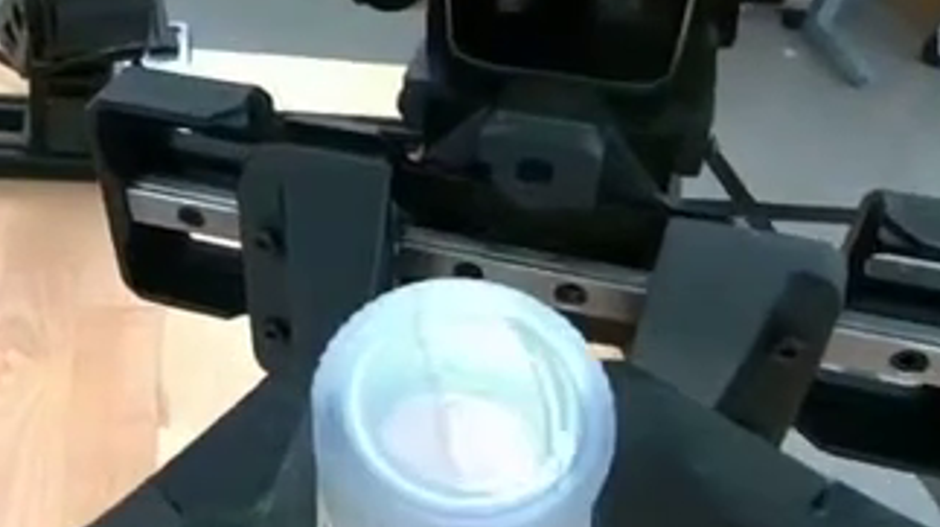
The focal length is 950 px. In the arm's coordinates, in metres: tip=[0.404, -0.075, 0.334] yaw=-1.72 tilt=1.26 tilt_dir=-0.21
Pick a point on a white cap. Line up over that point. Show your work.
White cap: at (464, 411)
Going straight down, the gripper lands at: (447, 399)
Gap right in the image ≈ -0.001 m
Gap up in the image ≈ -0.008 m
Image right, in the arm's axes = (cos(yaw), sin(yaw)) = (cos(-1.72), sin(-1.72)) = (-0.149, -0.989)
Image up, in the arm's axes = (-sin(yaw), cos(yaw)) = (0.989, -0.149)
Move = gap right * image right + gap up * image up = -0.001 * (-0.149, -0.989) + (-0.008) * (0.989, -0.149) = (-0.008, 0.002) m
New position = tip + move = (0.404, -0.075) + (-0.008, 0.002) = (0.396, -0.073) m
Length of the move = sqrt((-0.008)^2 + 0.002^2) = 0.008 m
Already lined up (within 0.02 m)? 0.008 < 0.02, so yes
